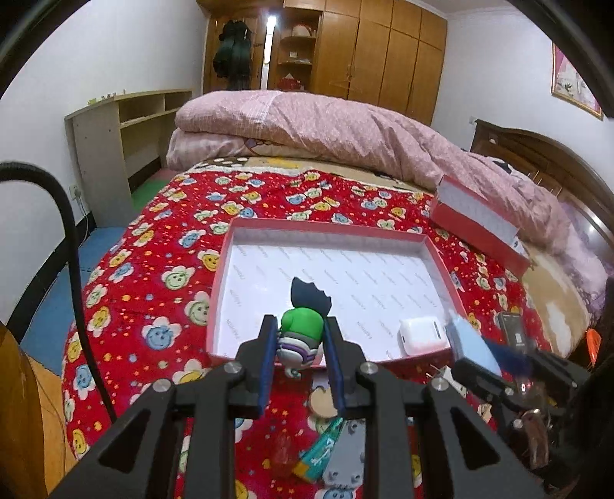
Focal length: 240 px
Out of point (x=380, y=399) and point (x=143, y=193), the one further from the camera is point (x=143, y=193).
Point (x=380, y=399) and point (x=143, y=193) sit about 1927 mm from each other.
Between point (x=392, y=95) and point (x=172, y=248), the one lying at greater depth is point (x=392, y=95).
